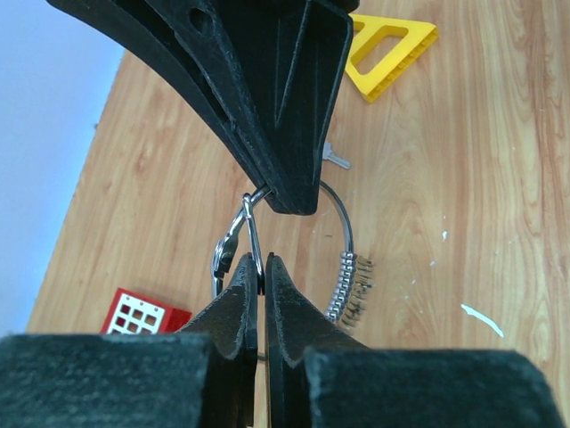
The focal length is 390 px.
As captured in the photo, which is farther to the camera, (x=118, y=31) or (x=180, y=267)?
(x=180, y=267)

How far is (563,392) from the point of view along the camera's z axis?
0.833ft

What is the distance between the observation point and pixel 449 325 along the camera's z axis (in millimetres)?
298

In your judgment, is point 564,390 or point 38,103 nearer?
point 564,390

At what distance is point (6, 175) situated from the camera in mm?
556

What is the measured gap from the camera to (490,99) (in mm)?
351

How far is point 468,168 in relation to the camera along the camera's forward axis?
33.7cm

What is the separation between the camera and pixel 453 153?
34.8 centimetres

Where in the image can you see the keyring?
(346, 223)

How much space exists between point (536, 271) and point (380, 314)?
11.8 cm

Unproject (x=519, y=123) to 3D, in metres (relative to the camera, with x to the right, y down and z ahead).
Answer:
(0.197, -0.076, 0.332)

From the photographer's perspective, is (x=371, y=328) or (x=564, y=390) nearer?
(x=564, y=390)

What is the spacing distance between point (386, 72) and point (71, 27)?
1.892ft

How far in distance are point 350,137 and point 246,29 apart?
287 mm

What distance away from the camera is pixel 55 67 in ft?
2.071

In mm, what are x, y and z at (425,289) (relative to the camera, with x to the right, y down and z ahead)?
(113, 61, 316)

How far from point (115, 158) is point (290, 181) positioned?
1.760ft

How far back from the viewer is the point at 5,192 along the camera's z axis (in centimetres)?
55.5
